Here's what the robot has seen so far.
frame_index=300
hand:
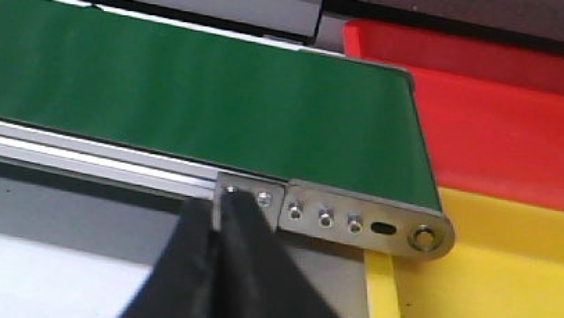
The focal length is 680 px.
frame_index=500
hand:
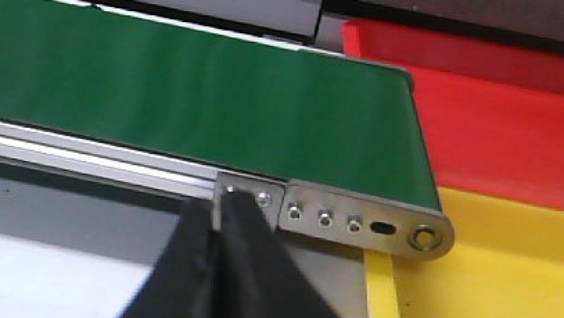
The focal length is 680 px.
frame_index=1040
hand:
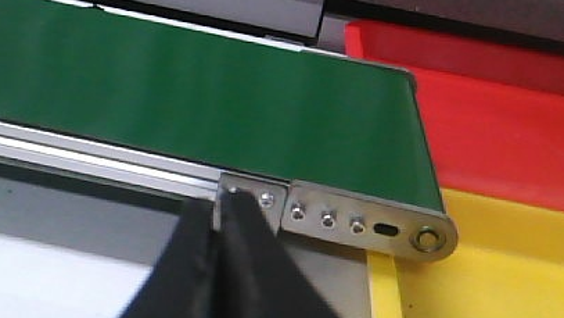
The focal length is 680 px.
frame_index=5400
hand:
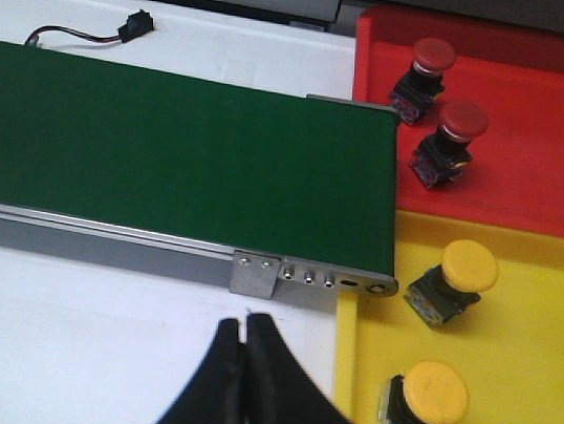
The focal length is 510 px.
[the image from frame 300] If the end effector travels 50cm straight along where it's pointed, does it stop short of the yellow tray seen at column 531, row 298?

no

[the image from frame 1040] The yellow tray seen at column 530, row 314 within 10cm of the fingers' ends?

no

